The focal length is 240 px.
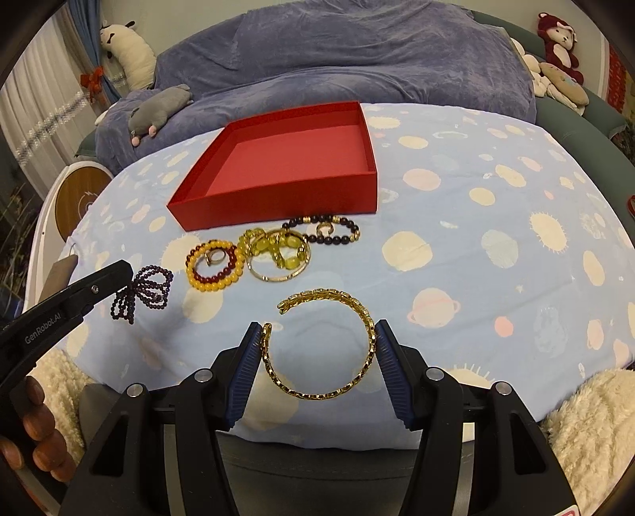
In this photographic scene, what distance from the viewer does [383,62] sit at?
866 mm

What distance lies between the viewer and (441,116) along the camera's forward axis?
38.3 cm

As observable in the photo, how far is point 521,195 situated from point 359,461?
1.135ft

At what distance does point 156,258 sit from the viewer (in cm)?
27.0

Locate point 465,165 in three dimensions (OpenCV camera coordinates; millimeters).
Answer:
(205, -143, 279)

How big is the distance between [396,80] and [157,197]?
934 mm

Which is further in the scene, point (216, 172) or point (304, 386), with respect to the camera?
point (216, 172)

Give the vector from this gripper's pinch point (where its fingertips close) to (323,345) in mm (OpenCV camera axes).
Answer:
(2, 22, 49)

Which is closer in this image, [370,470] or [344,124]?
[370,470]

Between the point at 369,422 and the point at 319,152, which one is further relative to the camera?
the point at 319,152

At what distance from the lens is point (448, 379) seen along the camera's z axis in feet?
0.227

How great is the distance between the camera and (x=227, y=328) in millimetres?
199

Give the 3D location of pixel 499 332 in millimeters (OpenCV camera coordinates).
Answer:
(144, 52, 153)

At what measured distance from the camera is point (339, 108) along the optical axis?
35.7 centimetres

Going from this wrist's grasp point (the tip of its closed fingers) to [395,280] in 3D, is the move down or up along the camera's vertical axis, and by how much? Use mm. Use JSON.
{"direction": "up", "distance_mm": 26}

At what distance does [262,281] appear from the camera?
22.2 cm

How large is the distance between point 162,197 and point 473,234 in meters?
0.471

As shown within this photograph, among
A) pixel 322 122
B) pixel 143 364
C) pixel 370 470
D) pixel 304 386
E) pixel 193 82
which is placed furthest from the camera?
pixel 193 82

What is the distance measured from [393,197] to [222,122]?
912 mm

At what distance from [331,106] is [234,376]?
16.53 inches

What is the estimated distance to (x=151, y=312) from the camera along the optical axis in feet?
0.726

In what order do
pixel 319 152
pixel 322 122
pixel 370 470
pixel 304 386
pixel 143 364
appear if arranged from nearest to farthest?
pixel 370 470, pixel 304 386, pixel 143 364, pixel 319 152, pixel 322 122

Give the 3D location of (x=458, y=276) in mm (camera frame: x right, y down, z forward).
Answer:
(121, 8, 189)

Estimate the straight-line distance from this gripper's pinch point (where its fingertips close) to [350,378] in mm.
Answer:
57

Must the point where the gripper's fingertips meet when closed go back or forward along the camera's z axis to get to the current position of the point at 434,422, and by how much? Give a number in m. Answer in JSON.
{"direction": "back", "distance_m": 0.077}

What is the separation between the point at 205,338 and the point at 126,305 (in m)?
0.077

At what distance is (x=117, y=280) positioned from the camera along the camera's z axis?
4.92 inches
